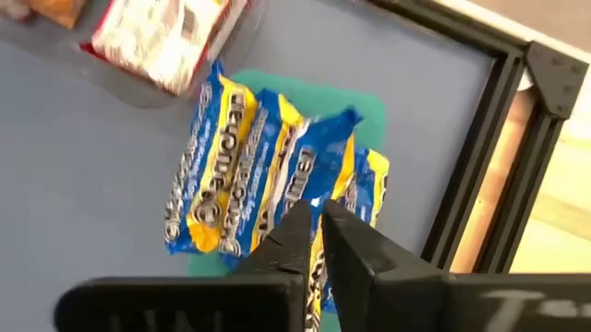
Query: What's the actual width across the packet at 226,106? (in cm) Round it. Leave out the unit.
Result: 3
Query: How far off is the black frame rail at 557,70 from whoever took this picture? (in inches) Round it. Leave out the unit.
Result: 11
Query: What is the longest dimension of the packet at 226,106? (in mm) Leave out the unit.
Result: 111
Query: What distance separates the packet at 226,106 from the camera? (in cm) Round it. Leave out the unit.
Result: 19
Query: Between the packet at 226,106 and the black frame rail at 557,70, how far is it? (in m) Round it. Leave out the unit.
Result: 0.31
